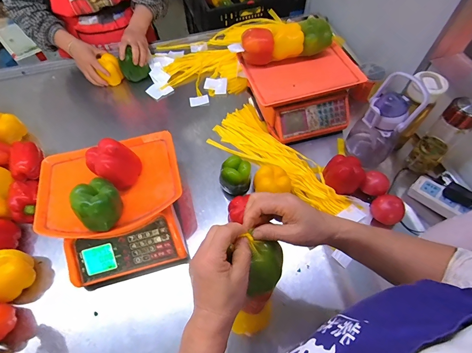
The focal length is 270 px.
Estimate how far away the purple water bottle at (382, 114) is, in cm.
64.9
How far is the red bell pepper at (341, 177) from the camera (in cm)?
65.2
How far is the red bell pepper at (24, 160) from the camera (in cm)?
69.8
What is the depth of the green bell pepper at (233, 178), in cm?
65.8
